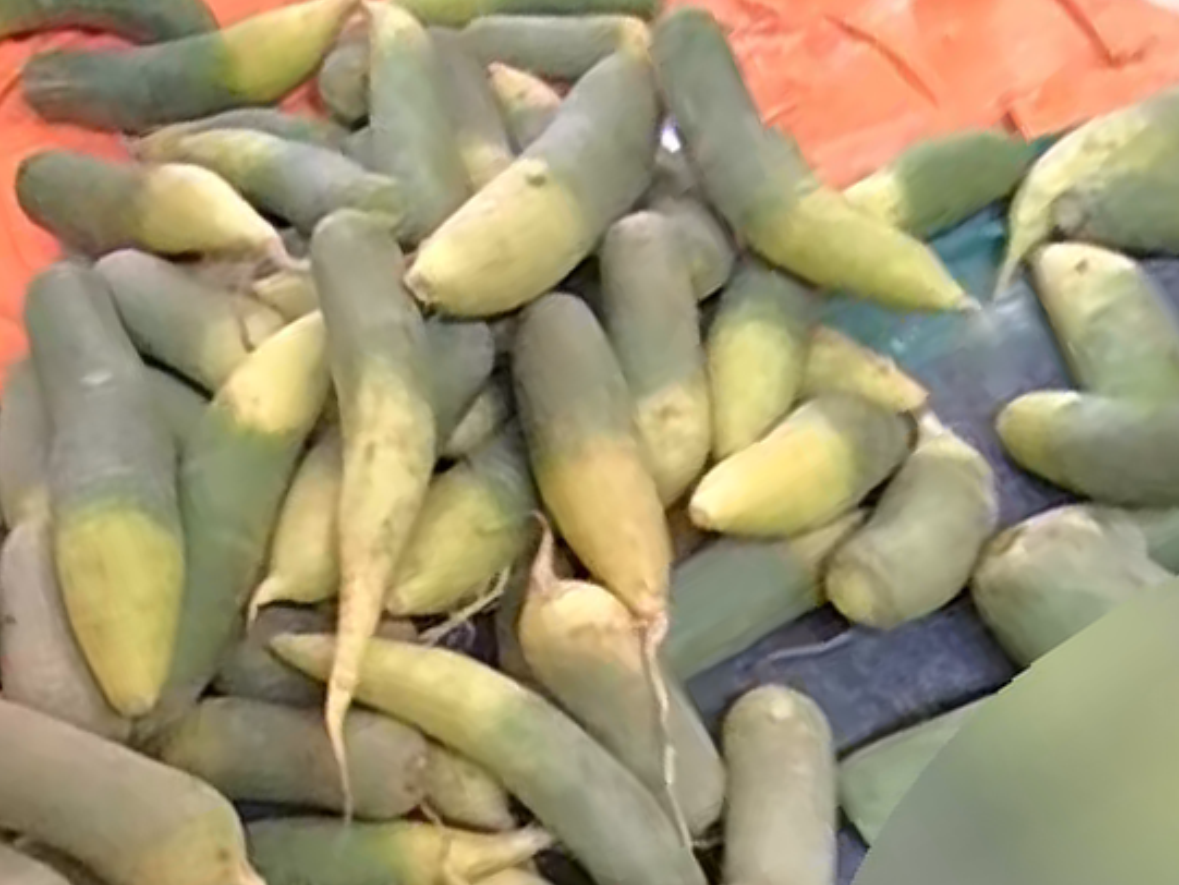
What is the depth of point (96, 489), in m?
0.640
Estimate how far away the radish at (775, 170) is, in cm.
77.6
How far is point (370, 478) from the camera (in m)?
0.644
